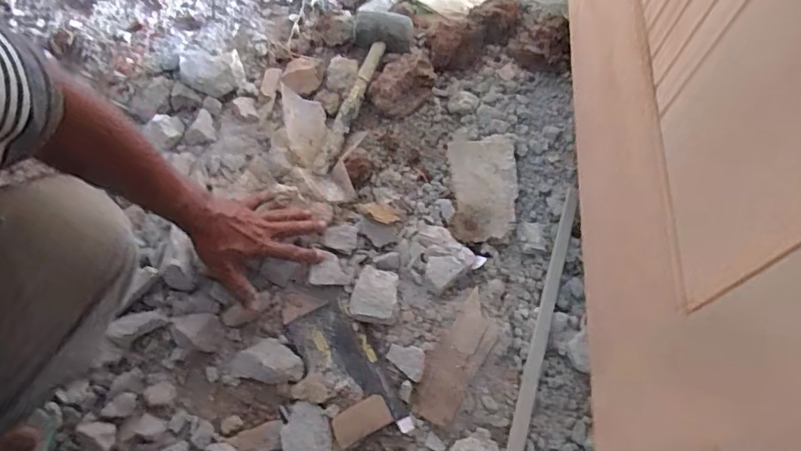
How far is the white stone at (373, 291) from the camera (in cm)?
69.7
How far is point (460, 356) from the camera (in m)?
0.667
